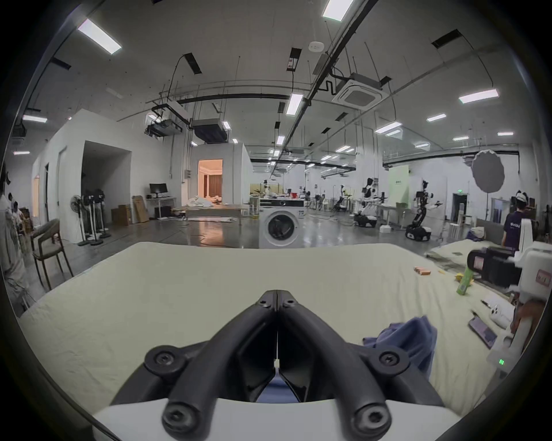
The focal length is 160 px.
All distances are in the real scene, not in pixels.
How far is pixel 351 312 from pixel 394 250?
827 mm

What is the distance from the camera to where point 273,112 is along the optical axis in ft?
22.936

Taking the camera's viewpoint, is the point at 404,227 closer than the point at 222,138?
Yes

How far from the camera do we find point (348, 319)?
0.396 m

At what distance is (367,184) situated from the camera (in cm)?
452.6

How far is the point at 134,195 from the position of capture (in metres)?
3.812

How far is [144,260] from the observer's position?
0.667 metres

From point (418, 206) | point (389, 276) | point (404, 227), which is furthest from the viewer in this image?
point (404, 227)

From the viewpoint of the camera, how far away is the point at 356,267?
2.454 feet

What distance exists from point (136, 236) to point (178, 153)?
407.9 cm

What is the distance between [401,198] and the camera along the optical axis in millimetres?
4216

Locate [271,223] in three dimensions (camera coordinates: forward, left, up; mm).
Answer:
(2193, 68, -30)

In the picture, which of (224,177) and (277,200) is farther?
(224,177)

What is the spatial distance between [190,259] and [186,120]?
19.899 feet

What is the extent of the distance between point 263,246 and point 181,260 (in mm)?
1440

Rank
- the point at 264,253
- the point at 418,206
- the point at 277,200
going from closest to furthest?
the point at 264,253 → the point at 277,200 → the point at 418,206

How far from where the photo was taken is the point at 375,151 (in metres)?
6.067

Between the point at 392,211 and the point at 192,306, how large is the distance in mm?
6595

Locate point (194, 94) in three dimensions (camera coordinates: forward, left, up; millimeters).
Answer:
(4676, 3280, 5078)

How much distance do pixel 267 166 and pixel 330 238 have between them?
5.845 meters

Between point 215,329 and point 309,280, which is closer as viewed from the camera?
point 215,329

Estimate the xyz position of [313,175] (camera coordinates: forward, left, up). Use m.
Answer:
(8.046, -1.916, 2.330)

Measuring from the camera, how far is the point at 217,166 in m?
6.711
